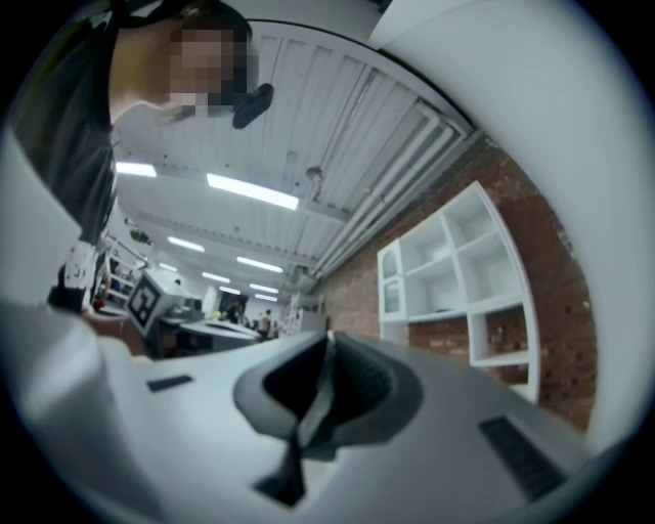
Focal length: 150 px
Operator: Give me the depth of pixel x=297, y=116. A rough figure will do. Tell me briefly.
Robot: 124 cm from the camera.
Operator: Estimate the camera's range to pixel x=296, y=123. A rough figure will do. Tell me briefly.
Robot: It's 131 cm away.
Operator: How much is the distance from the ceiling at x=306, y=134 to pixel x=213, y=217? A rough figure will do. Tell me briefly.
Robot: Estimated: 272 cm.
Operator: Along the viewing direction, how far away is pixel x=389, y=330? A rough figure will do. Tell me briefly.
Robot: I'd say 118 cm.
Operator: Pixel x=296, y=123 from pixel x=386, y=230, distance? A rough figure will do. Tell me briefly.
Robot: The distance is about 170 cm.
